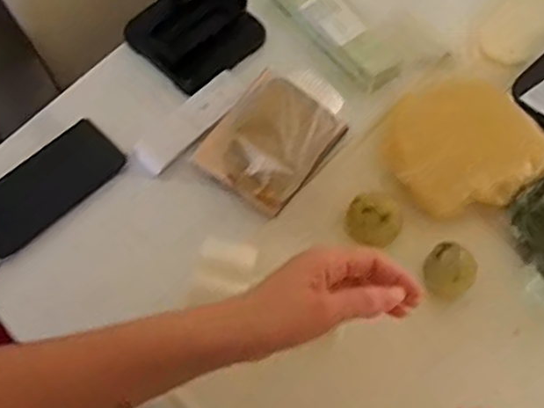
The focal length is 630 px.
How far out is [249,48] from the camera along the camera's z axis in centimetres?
70.1

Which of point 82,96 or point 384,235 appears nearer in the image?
point 384,235

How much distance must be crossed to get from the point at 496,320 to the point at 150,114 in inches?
15.71

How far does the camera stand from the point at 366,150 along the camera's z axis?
64.8cm

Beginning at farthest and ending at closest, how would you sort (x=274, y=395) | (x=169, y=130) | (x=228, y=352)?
1. (x=169, y=130)
2. (x=274, y=395)
3. (x=228, y=352)

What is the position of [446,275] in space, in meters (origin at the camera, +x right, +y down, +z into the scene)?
(0.157, 0.065, 0.569)

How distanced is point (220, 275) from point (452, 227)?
226mm

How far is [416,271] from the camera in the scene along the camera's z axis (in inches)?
23.27

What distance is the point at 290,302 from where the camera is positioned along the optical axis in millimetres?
421

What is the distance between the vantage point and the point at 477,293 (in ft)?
1.944

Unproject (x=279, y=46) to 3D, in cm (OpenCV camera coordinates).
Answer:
(0.8, -17.9, 71.0)

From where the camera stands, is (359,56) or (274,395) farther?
(359,56)

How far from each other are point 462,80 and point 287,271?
35.0cm

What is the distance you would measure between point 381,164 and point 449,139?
7.2 cm

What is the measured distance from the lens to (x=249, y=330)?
1.382ft

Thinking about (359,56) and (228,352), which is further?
(359,56)

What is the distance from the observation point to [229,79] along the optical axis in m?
0.676

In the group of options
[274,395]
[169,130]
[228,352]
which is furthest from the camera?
[169,130]

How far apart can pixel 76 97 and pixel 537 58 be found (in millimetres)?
500

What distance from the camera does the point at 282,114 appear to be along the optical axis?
553mm

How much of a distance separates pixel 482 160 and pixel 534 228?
0.264 ft

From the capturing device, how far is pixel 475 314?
0.590m

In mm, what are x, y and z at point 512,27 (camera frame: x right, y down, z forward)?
(271, -199, 714)
